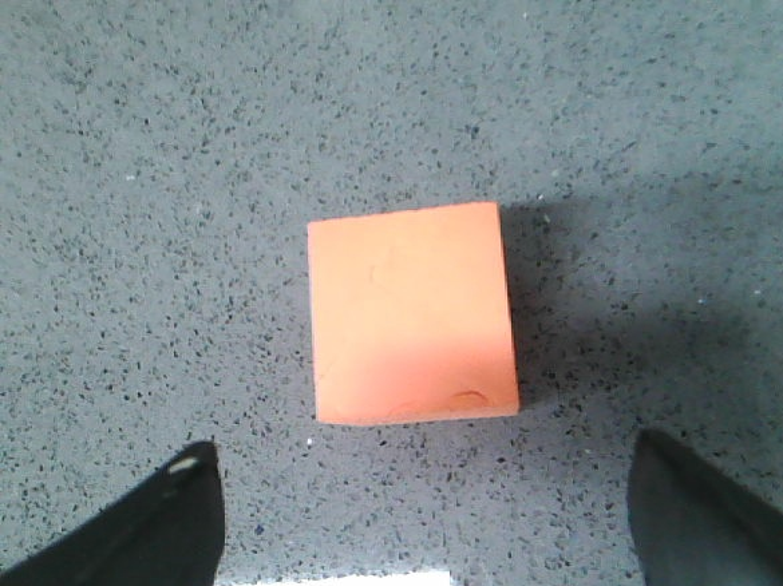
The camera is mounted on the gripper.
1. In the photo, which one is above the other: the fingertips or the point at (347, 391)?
the point at (347, 391)
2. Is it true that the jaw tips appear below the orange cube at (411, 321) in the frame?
yes
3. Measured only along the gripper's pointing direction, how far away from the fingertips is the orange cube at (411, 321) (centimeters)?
8.4 centimeters
